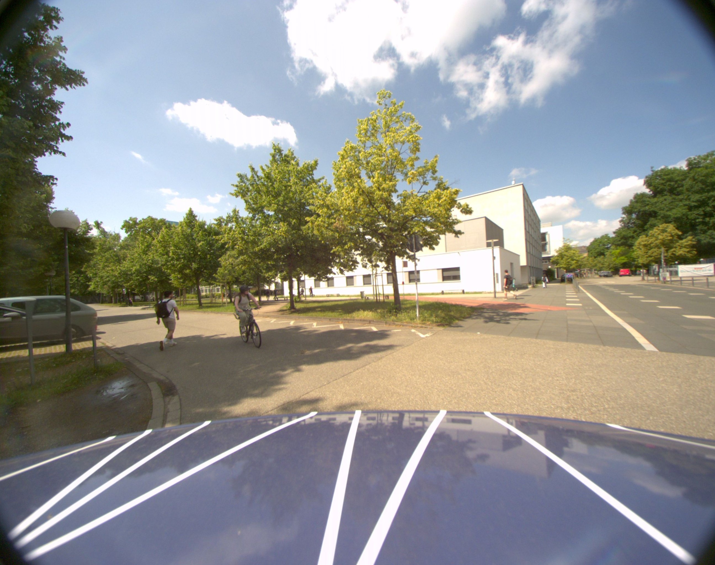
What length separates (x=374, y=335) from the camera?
772cm

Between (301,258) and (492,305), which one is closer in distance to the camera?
(492,305)

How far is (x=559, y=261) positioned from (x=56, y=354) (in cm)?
5062

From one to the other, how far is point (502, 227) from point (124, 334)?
1522 inches

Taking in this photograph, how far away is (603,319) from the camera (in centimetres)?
850

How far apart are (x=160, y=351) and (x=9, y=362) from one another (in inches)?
177

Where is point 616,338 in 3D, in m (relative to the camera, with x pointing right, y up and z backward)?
(6.22, -1.29, -6.06)

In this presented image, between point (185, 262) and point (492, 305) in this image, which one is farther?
point (185, 262)

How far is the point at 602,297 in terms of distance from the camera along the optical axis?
52.9ft

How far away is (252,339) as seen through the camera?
7.24 m

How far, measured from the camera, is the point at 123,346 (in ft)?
29.3

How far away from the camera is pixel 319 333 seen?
8.58 m

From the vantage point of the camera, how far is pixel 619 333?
657 cm

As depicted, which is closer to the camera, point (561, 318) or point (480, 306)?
point (561, 318)

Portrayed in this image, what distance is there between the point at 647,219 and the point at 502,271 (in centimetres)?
4947

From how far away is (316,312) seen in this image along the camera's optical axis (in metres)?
13.5

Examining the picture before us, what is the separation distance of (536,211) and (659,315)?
58621 millimetres

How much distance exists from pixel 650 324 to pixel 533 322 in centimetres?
305

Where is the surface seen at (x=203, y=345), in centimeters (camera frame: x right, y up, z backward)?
(-503, -195, -814)

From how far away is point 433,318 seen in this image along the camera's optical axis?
9637 mm

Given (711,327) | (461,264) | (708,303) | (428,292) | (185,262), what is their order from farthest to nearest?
(428,292), (461,264), (185,262), (708,303), (711,327)

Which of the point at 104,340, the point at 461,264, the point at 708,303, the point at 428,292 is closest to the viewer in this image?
the point at 104,340

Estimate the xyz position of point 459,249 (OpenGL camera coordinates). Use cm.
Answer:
(1159, 417, -2903)
